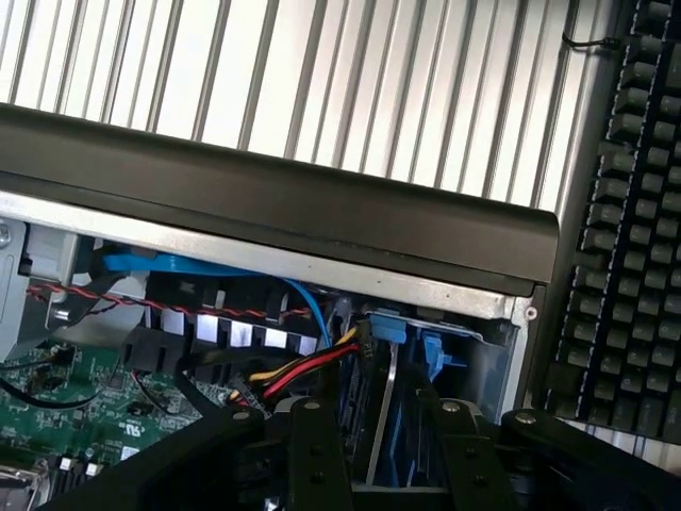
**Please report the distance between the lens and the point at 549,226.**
Estimated at 0.167 m.

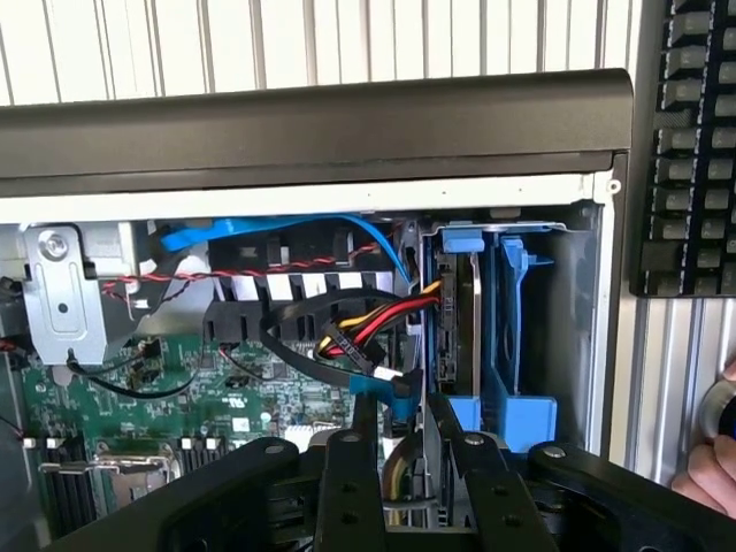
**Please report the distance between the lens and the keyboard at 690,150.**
Estimated at 0.286 m.

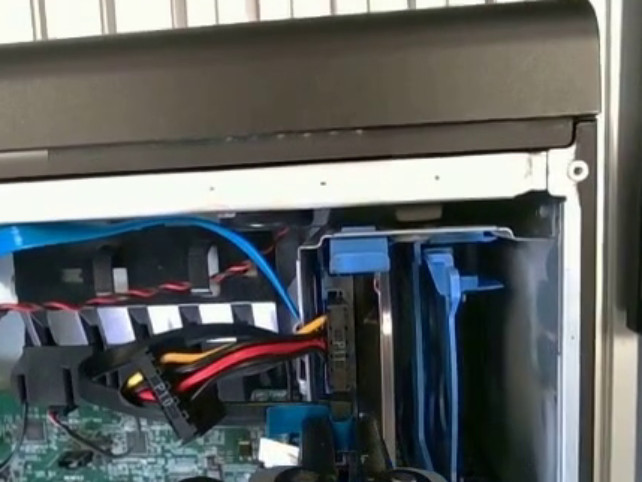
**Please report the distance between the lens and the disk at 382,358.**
Estimated at 0.172 m.

